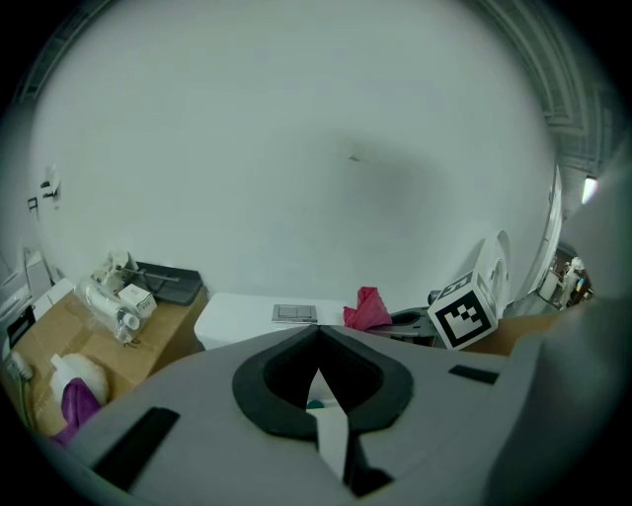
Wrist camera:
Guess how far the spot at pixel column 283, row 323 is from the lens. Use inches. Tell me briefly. That's 10 inches.
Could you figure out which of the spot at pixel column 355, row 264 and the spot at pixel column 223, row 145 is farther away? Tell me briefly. I'd go with the spot at pixel column 355, row 264.
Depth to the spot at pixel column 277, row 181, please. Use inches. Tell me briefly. 13 inches from the camera.
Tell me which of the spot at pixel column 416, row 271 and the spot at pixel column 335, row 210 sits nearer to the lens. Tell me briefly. Closer: the spot at pixel column 335, row 210
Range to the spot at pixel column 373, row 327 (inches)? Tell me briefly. Depth: 9 inches.
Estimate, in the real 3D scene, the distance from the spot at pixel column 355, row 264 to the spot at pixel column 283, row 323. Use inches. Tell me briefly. Approximately 10 inches.
